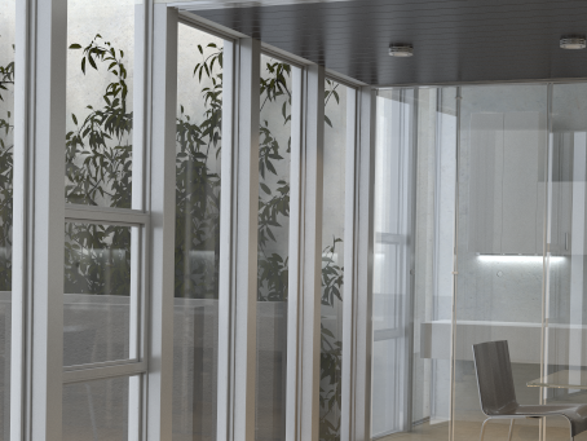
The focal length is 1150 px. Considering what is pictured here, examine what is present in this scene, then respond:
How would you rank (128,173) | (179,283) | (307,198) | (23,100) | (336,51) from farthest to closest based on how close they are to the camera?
(307,198) → (336,51) → (179,283) → (128,173) → (23,100)

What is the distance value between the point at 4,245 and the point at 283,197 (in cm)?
267

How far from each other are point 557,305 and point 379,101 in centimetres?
203

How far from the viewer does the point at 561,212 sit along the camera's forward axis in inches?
312

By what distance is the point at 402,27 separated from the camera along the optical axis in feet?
21.2

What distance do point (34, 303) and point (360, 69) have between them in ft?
11.0

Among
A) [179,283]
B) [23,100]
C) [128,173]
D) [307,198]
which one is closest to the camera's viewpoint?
[23,100]

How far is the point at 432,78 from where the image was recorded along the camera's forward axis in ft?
26.6

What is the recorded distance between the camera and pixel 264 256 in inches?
288

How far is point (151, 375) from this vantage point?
239 inches

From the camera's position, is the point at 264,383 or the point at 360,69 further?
the point at 360,69

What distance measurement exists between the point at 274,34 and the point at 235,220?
1.11 m

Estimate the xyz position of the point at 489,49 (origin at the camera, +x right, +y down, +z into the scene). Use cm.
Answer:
(119, -104, 697)

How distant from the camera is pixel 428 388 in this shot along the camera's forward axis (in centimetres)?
827

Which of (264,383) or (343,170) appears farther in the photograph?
(343,170)

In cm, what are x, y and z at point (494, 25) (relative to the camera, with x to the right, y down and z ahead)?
(110, -107, 627)

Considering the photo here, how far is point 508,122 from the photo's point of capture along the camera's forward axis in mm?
8108

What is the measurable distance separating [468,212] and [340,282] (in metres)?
1.06

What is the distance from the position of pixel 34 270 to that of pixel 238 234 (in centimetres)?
184

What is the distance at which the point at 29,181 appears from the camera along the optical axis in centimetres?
531

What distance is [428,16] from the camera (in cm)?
613

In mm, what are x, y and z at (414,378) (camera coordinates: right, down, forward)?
(883, 1157, 8335)

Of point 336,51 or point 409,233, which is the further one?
point 409,233
